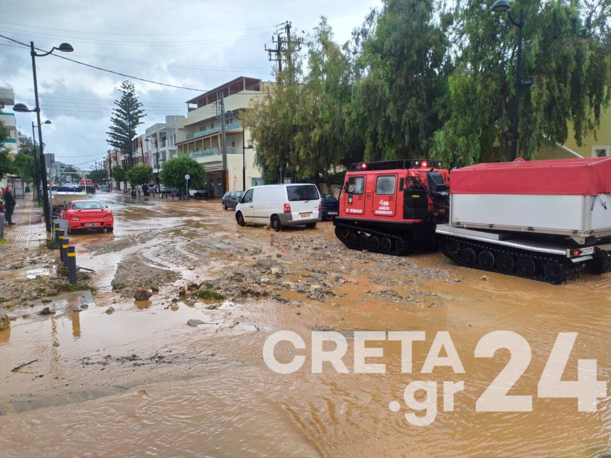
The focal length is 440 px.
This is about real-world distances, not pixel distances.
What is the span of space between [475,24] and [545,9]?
2.09 meters

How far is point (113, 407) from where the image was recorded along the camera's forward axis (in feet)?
13.7

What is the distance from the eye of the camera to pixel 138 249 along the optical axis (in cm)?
1354

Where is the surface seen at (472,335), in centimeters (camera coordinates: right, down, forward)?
(223, 143, 588)

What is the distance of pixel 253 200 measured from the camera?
63.0 feet

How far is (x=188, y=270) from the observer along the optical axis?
1048cm

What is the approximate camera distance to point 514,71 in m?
14.2

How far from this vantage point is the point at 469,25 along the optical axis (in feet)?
49.0

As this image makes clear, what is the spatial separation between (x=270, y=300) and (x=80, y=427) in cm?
416

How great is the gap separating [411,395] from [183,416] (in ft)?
7.18

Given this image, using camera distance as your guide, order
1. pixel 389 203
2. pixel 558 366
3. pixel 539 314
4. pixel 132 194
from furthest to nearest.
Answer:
pixel 132 194
pixel 389 203
pixel 539 314
pixel 558 366

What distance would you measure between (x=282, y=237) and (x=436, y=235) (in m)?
6.20

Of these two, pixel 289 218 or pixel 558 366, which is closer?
pixel 558 366

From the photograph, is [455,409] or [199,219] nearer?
[455,409]

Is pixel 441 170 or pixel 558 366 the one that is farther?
pixel 441 170

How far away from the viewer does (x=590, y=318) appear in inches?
261

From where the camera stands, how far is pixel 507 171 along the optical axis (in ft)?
30.4

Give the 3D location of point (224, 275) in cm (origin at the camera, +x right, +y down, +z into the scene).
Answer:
(-176, 102, 955)

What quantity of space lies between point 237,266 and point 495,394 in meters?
7.21

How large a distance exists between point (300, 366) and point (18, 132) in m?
88.5

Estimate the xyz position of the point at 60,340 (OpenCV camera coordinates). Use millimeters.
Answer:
(-3336, 1522, 5996)

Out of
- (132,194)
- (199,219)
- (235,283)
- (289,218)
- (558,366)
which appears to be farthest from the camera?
(132,194)

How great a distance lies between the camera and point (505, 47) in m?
14.8
